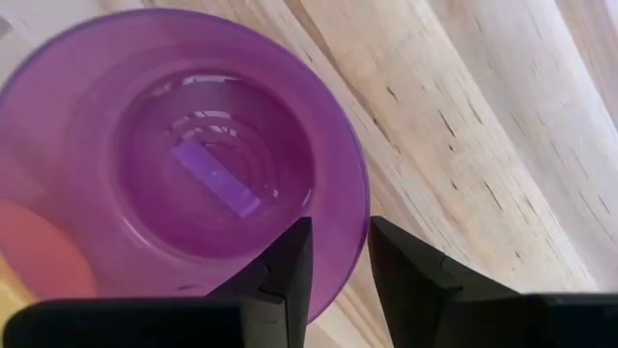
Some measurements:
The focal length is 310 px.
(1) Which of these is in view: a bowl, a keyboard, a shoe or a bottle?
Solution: Bowl
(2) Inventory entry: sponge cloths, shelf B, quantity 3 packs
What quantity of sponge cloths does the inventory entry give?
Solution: The entry gives a quantity of 3 packs.
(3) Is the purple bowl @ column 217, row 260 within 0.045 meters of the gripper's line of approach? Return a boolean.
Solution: false
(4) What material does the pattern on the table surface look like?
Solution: Wood
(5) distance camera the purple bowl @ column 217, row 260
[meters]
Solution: 0.158
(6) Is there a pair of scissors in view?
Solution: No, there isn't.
